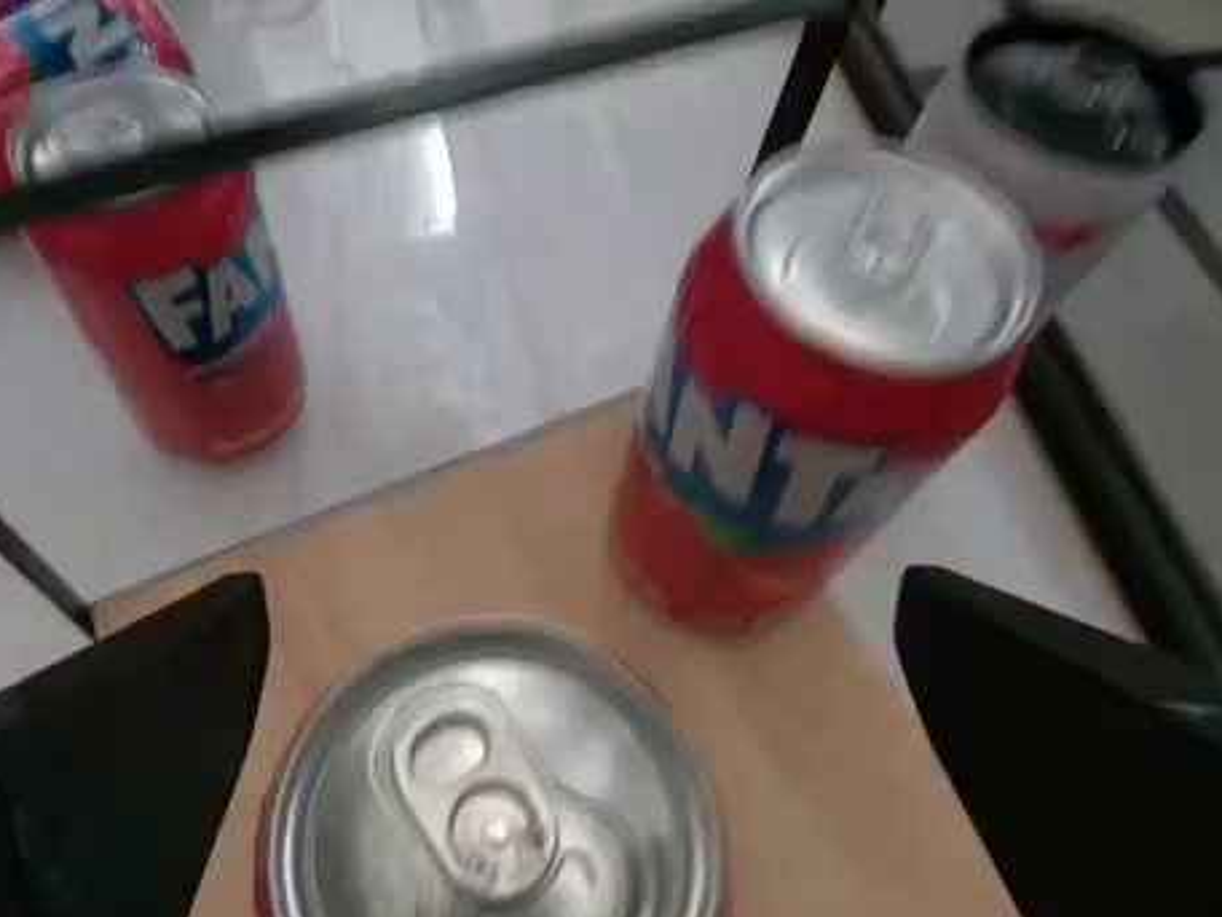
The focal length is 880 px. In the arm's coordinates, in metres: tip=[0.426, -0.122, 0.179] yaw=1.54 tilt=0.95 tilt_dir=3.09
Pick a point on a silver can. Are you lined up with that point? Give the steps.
Silver can: pixel (486, 832)
Going straight down, the gripper lands at: (512, 889)
Offset right in the image: about -0.011 m
Offset up in the image: about -0.020 m (measured parallel to the ground, though from here the point appears above the landing spot)
Image right, in the arm's axes = (cos(yaw), sin(yaw)) = (cos(1.54), sin(1.54)) = (0.031, 1.000)
Image up, in the arm's axes = (-sin(yaw), cos(yaw)) = (-1.000, 0.031)
Move = offset right * image right + offset up * image up = -0.011 * (0.031, 1.000) + (-0.020) * (-1.000, 0.031) = (0.020, -0.012) m
New position = tip + move = (0.426, -0.122) + (0.020, -0.012) = (0.446, -0.134) m
Distance to move = sqrt(0.020^2 + (-0.012)^2) = 0.023 m
Lined up (within 0.02 m)? 0.023 >= 0.02, so no
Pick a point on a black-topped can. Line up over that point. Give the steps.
Black-topped can: pixel (1065, 111)
Going straight down, the gripper lands at: (512, 889)
Offset right in the image: about 0.124 m
Offset up in the image: about 0.143 m
Image right, in the arm's axes = (cos(yaw), sin(yaw)) = (cos(1.54), sin(1.54)) = (0.031, 1.000)
Image up, in the arm's axes = (-sin(yaw), cos(yaw)) = (-1.000, 0.031)
Move = offset right * image right + offset up * image up = 0.124 * (0.031, 1.000) + 0.143 * (-1.000, 0.031) = (-0.139, 0.128) m
New position = tip + move = (0.426, -0.122) + (-0.139, 0.128) = (0.287, 0.006) m
Distance to move = sqrt((-0.139)^2 + 0.128^2) = 0.189 m
Lined up already (within 0.02 m)? 0.189 >= 0.02, so no
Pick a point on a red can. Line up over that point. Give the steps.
Red can: pixel (856, 304)
Going straight down, the gripper lands at: (512, 889)
Offset right in the image: about 0.053 m
Offset up in the image: about 0.067 m
Image right, in the arm's axes = (cos(yaw), sin(yaw)) = (cos(1.54), sin(1.54)) = (0.031, 1.000)
Image up, in the arm's axes = (-sin(yaw), cos(yaw)) = (-1.000, 0.031)
Move = offset right * image right + offset up * image up = 0.053 * (0.031, 1.000) + 0.067 * (-1.000, 0.031) = (-0.065, 0.055) m
New position = tip + move = (0.426, -0.122) + (-0.065, 0.055) = (0.361, -0.067) m
Distance to move = sqrt((-0.065)^2 + 0.055^2) = 0.085 m
Lined up already (within 0.02 m)? 0.085 >= 0.02, so no
